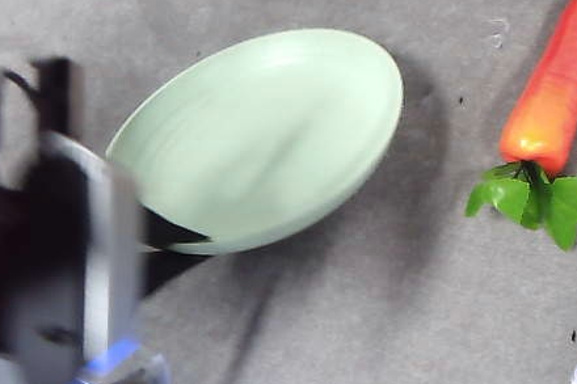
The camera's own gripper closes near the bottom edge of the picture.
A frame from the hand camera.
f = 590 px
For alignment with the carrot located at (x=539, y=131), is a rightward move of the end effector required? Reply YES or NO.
YES

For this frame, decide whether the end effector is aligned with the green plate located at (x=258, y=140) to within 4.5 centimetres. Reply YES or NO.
NO

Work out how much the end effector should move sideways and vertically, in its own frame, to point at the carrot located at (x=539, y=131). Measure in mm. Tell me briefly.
Shift 88 millimetres right and 24 millimetres up.

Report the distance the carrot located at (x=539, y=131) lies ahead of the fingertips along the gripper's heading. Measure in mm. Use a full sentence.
The approach depth from the fingertips to the carrot located at (x=539, y=131) is about 208 millimetres.

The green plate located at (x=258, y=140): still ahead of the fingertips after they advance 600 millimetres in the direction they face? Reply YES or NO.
NO

